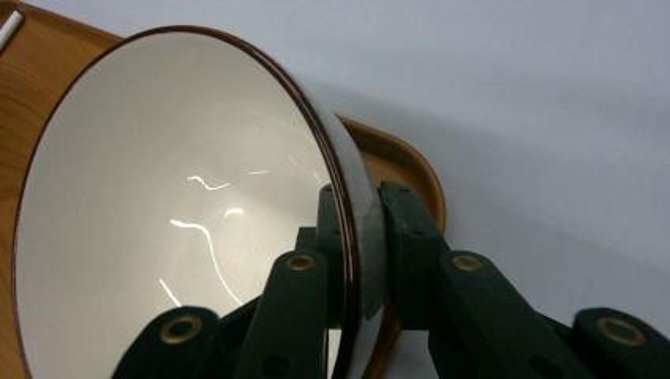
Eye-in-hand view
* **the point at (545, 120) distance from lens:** 0.13 m
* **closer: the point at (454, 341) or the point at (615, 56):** the point at (454, 341)
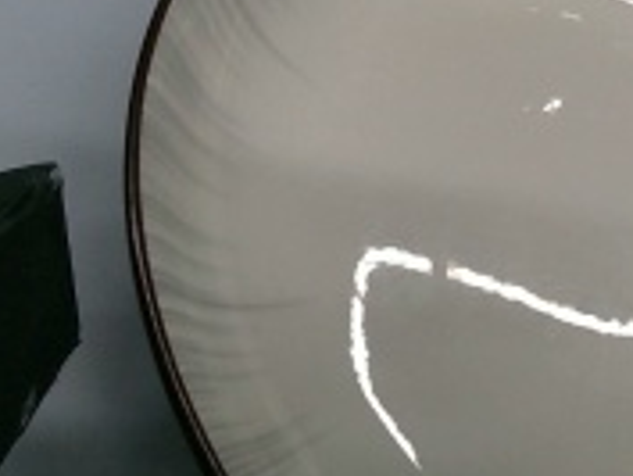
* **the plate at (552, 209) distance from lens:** 0.15 m
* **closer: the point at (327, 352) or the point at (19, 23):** the point at (327, 352)
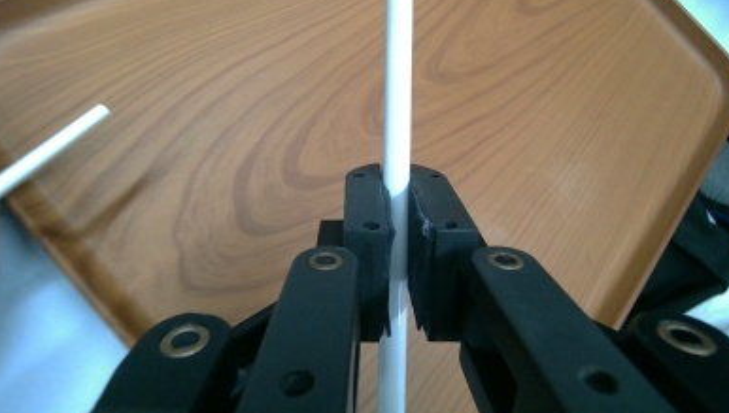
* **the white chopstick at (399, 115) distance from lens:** 0.10 m
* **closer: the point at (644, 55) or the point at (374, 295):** the point at (374, 295)
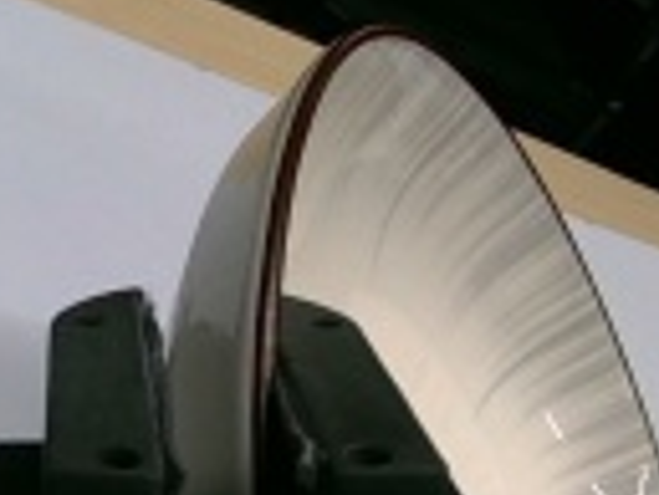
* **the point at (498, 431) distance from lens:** 0.20 m
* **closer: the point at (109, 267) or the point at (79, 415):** the point at (79, 415)
